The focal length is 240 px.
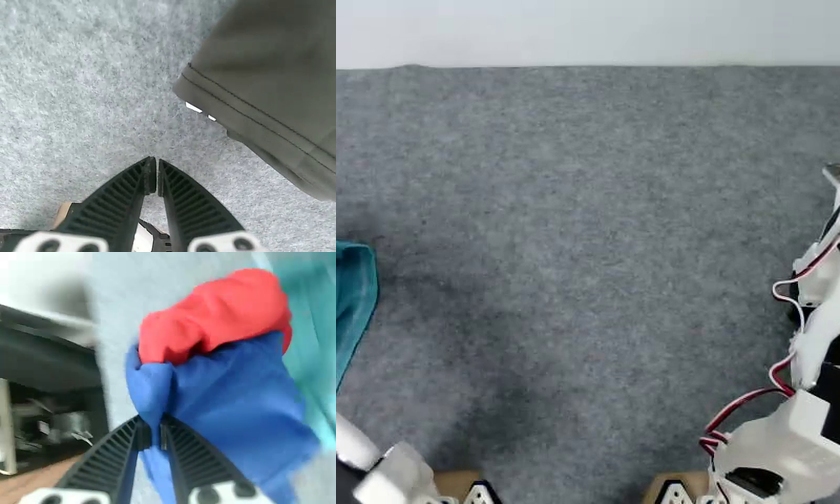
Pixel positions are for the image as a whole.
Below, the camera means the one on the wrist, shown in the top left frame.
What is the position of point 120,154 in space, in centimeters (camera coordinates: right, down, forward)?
(-4.1, 2.8, 21.9)

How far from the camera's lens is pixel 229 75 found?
13.7cm

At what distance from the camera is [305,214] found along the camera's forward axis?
240 millimetres

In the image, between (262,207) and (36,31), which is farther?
(262,207)

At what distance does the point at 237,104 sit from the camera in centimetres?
14.1

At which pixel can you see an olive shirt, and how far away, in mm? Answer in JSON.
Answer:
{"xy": [273, 79], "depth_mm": 139}

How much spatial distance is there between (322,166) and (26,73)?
0.712 ft

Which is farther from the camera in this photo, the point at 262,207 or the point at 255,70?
the point at 262,207

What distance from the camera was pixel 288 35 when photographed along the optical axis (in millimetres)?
135

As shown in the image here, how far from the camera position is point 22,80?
0.621 ft

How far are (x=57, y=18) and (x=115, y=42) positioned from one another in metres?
0.041

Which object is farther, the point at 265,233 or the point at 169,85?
the point at 265,233

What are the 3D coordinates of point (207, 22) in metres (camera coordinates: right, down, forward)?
(0.027, -0.066, 0.154)

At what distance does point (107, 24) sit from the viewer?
6.32 inches

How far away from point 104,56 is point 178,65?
0.177 ft

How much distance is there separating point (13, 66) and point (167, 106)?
12.2 cm

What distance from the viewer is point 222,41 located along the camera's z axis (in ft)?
0.444

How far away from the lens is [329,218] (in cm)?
24.0
